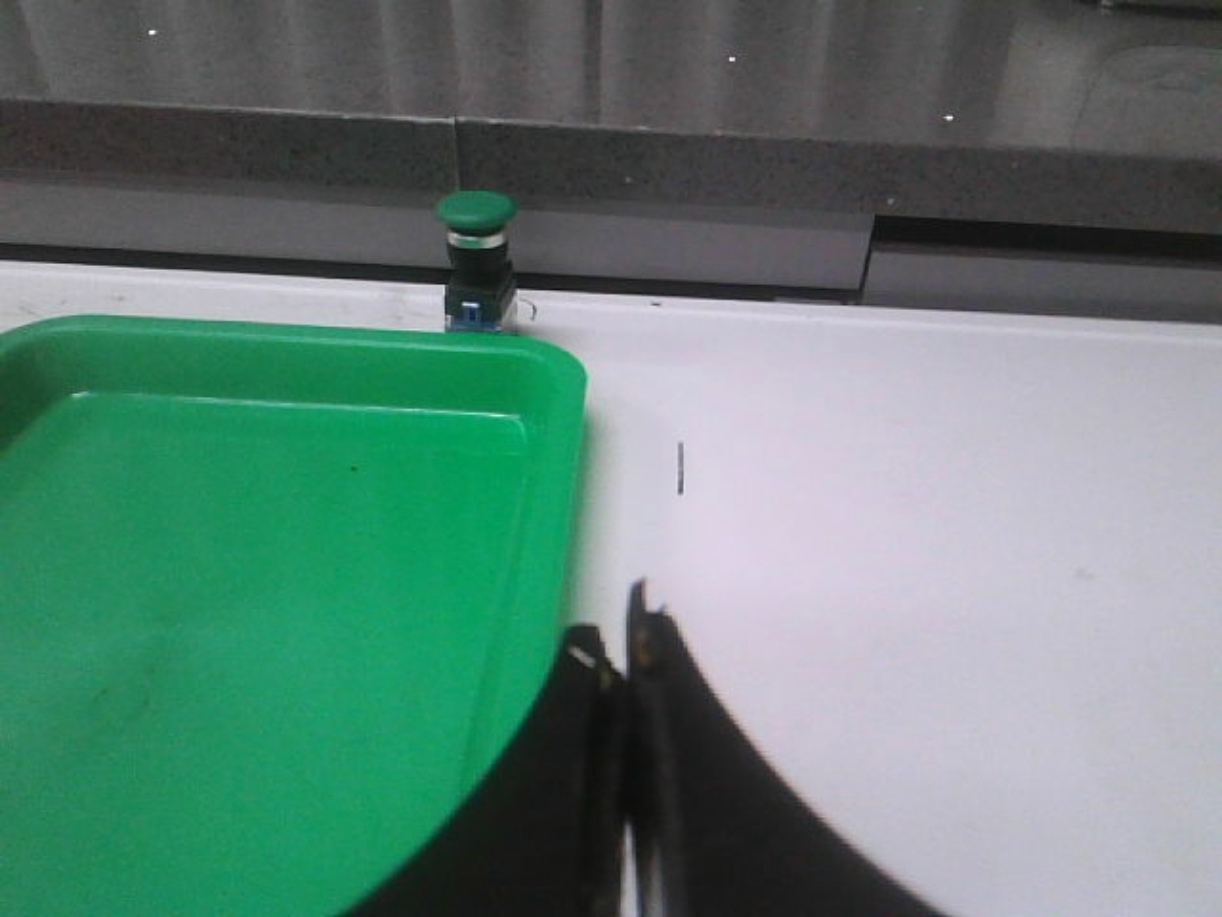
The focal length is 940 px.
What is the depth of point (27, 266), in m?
0.55
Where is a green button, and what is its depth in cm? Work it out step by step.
Pixel: (468, 211)
Endpoints: (438, 213), (514, 213)
Apparent span = 514 - 438 = 76 px
True span ~ 3.5 cm
Distance = focal length * true span / apparent span = 940 * 3.5 / 76 = 43.3 cm
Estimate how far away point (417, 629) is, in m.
0.31
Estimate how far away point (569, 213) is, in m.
0.52
